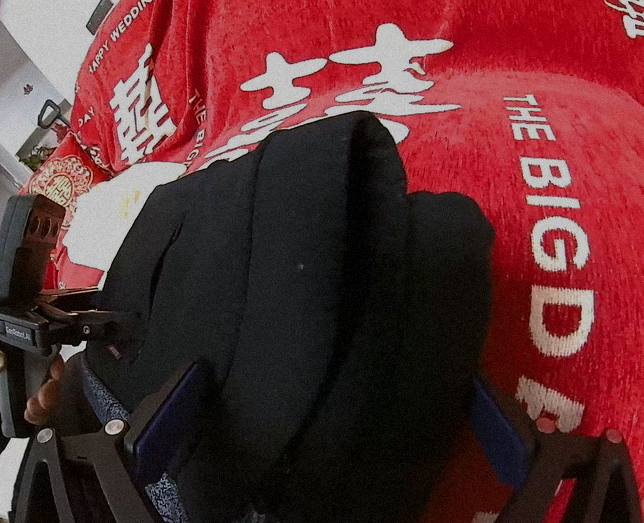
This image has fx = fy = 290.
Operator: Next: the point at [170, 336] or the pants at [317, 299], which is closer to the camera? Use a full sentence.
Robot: Comparing how far the point at [170, 336] and the pants at [317, 299] are from the camera, the nearer is the pants at [317, 299].
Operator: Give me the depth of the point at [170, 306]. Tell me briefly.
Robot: The point at [170, 306] appears at a camera distance of 14.2cm.
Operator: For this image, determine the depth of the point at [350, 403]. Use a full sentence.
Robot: In camera coordinates, the point at [350, 403] has a depth of 8.4cm.
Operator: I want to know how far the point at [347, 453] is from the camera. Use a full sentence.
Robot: Along the camera's viewing axis, the point at [347, 453] is 8.0cm out.
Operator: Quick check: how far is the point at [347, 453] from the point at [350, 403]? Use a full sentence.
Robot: The segment joining the point at [347, 453] and the point at [350, 403] has a length of 1.8cm.
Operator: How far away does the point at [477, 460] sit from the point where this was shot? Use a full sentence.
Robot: Looking through the camera, the point at [477, 460] is about 7.8cm away.
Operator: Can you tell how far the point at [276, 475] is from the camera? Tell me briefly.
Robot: The point at [276, 475] appears at a camera distance of 7.9cm.
